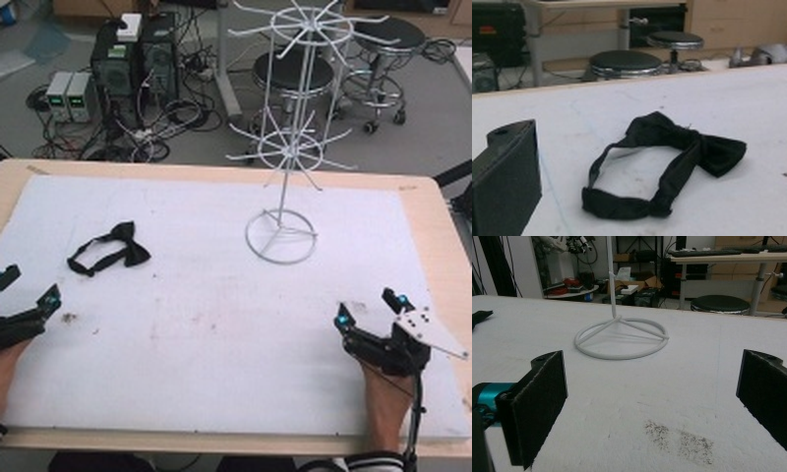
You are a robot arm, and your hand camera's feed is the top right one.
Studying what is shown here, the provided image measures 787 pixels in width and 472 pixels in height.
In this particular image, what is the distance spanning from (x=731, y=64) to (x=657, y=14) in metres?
0.741

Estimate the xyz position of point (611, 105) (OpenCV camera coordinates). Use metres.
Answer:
(-0.020, -0.013, 0.370)

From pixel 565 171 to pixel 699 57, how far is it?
3013mm

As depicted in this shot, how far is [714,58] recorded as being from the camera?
3.128 m

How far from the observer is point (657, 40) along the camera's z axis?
71.45 inches

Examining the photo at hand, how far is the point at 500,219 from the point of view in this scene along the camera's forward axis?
7.4cm

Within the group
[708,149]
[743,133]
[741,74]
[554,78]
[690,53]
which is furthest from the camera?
[690,53]

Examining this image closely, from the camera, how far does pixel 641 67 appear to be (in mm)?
1321

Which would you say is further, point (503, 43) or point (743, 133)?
point (503, 43)

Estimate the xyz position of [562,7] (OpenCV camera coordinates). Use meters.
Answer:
(-0.270, -0.449, 1.343)

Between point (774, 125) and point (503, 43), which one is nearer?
point (774, 125)

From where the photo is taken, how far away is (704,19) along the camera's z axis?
116.64 inches

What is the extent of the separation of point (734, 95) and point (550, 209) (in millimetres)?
289

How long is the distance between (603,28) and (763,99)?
1.735 meters

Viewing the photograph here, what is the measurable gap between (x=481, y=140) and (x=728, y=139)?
0.211 m

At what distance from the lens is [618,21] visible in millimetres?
2082

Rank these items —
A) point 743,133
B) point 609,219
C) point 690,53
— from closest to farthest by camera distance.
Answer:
point 609,219 < point 743,133 < point 690,53

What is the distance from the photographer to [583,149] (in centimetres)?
27.9

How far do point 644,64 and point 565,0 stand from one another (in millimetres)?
451

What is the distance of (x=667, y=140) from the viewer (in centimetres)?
28.7

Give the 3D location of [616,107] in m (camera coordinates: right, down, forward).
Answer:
(-0.015, -0.012, 0.364)

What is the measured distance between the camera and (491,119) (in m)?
0.327
